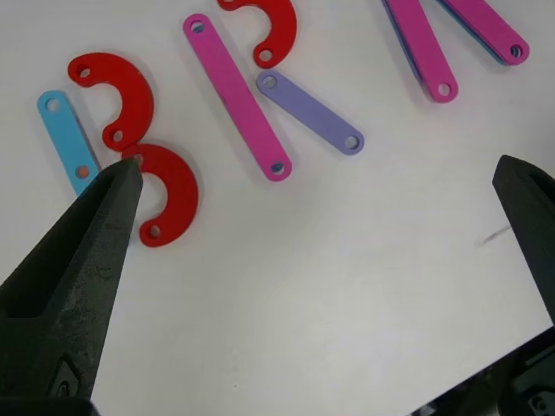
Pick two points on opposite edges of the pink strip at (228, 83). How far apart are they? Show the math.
Physical size ~ 13.1 cm
Edge pixels: (190, 15), (283, 179)
Size in the image = sqrt((283 - 190)**2 + (179 - 15)**2) = 189 px
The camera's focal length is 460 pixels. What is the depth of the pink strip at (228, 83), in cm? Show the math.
Distance from the camera = focal length * physical size / size in the image = 460 * 13.1 / 189 = 31.9 cm
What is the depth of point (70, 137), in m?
0.30
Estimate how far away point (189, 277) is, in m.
0.31
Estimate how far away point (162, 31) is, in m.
0.33
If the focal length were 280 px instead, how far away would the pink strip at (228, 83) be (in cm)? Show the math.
Distance from the camera = focal length * physical size / size in the image = 280 * 13.1 / 189 = 19.4 cm
